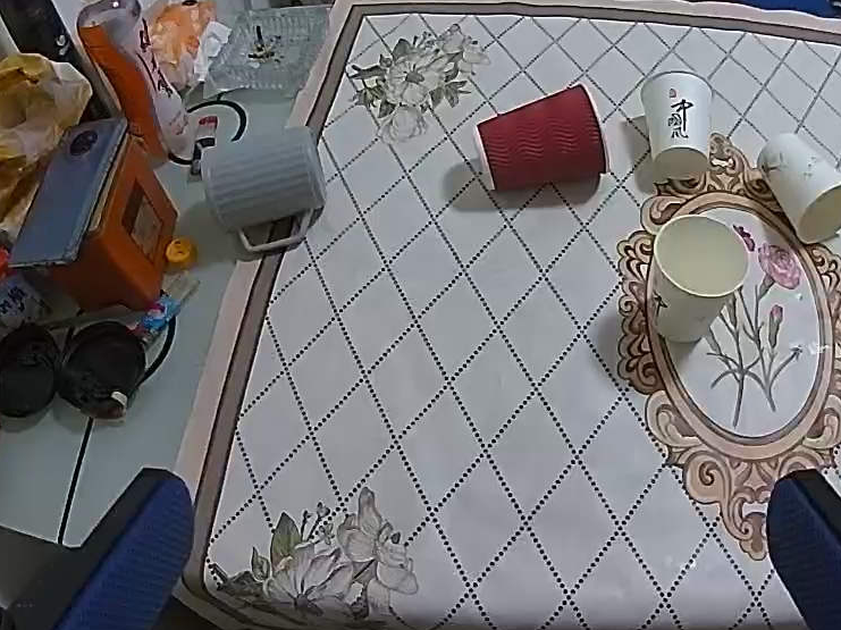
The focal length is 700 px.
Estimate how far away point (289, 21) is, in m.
0.80
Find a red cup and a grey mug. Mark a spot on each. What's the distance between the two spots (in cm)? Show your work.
Red cup: pixel (543, 142), depth ≈ 59.5 cm
Grey mug: pixel (266, 178), depth ≈ 58.6 cm
Offset in the image plane ≈ 24.2 cm
Depth offset = 59.5 - 58.6 = 0.9 cm
Distance = √(offset in the image plane² + depth offset²) = √(24.2² + 0.9²) = 24.2 cm
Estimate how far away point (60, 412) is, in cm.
54.3
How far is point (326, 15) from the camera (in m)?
0.81
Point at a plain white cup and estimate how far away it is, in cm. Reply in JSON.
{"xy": [700, 260], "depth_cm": 49.5}
